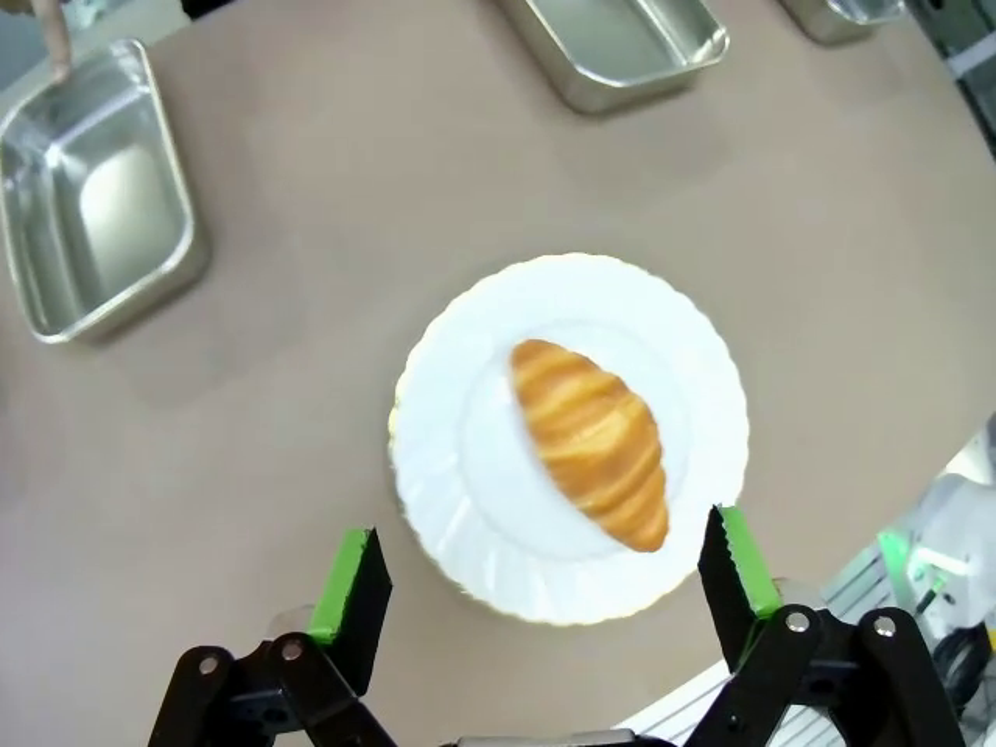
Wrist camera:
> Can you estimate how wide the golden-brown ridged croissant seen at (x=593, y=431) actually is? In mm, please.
Around 65 mm
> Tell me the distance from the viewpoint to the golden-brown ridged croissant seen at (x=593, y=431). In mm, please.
Around 299 mm
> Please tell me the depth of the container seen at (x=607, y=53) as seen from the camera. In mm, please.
Around 357 mm
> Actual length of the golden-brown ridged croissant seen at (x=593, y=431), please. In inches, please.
Around 5.4 in
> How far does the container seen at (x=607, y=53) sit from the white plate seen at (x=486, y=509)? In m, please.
Around 0.326 m
